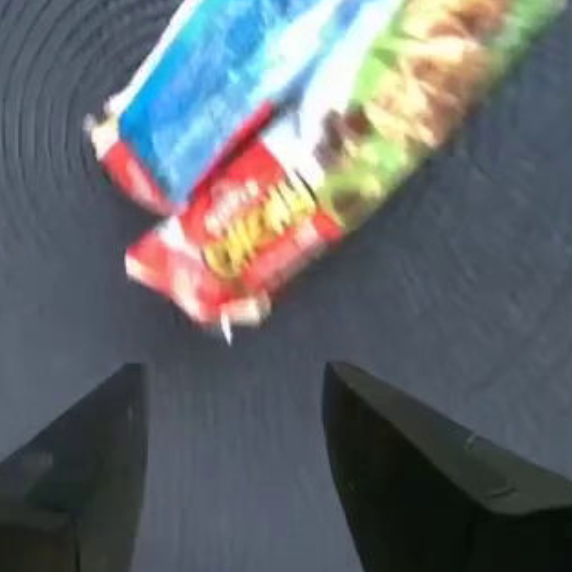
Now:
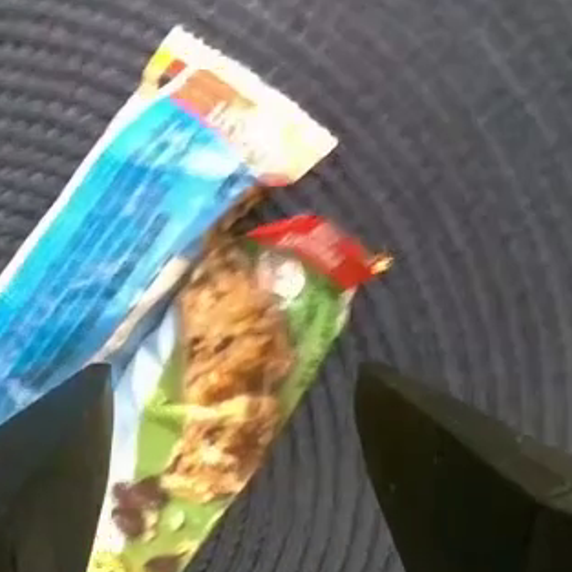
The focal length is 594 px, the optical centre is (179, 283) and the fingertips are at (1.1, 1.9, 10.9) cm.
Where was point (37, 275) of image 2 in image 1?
out of view
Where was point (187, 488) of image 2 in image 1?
[390, 125]
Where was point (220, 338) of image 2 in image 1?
out of view
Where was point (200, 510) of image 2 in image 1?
[393, 151]
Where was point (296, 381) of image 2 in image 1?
[515, 35]
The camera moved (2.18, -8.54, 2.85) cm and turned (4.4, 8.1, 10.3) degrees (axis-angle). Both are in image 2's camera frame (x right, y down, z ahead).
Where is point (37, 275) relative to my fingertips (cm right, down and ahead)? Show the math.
Match in image 1: out of view, so can't triangulate
Depth ≈ 11.3 cm
Right of the camera = (x - centre x) * depth / focal length = (37 - 179) * 11.3 / 594 = -2.7 cm
Down from the camera = (y - centre y) * depth / focal length = (275 - 283) * 11.3 / 594 = -0.2 cm
From the fingertips = (right, down, depth) - fingertips = (-2.7, -0.2, 11.3) - (1.1, 1.9, 10.9) = (-3.8, -2.1, 0.4) cm
Would the fingertips close on that exact spot? maybe
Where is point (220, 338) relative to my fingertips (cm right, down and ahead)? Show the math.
Match in image 1: out of view, so can't triangulate
Depth ≈ 11.5 cm
Right of the camera = (x - centre x) * depth / focal length = (220 - 179) * 11.5 / 594 = 0.8 cm
Down from the camera = (y - centre y) * depth / focal length = (338 - 283) * 11.5 / 594 = 1.1 cm
From the fingertips = (right, down, depth) - fingertips = (0.8, 1.1, 11.5) - (1.1, 1.9, 10.9) = (-0.3, -0.8, 0.6) cm
Would the fingertips close on that exact spot? maybe
